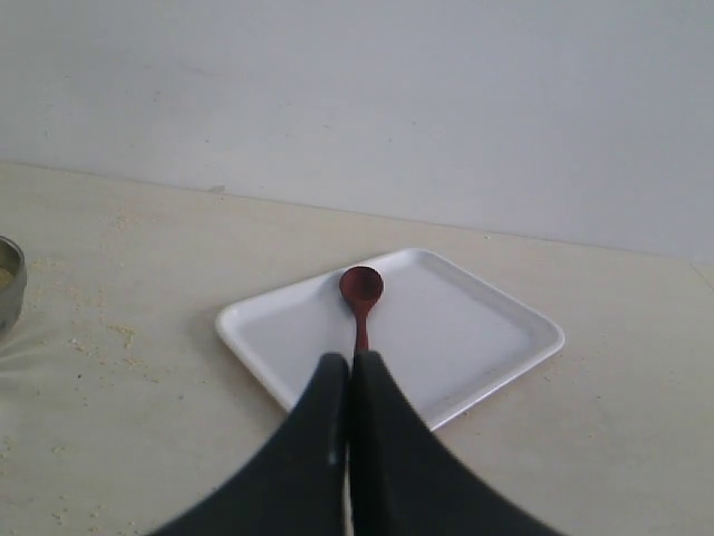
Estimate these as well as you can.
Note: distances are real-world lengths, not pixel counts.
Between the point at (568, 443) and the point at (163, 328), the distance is 12.6in.
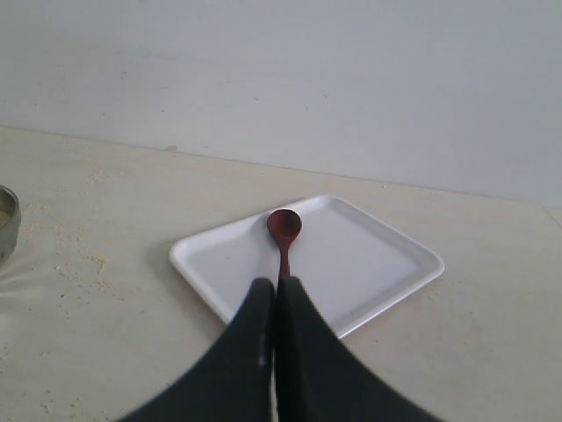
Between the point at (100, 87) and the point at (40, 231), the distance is 11.1in.
